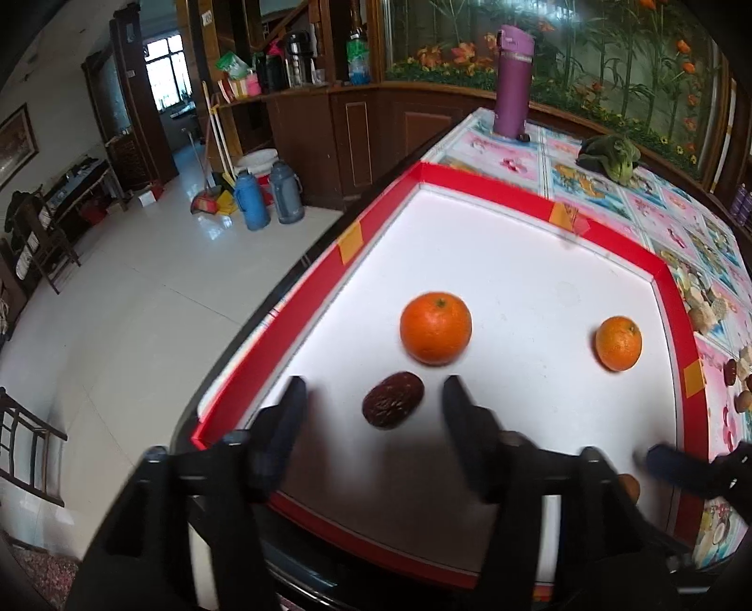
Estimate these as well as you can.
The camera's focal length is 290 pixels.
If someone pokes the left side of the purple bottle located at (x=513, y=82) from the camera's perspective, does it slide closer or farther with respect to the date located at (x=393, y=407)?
farther
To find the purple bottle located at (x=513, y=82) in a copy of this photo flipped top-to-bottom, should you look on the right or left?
right
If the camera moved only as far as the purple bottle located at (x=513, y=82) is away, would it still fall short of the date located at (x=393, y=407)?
no
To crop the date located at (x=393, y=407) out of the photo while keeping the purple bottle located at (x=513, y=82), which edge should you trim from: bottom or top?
bottom
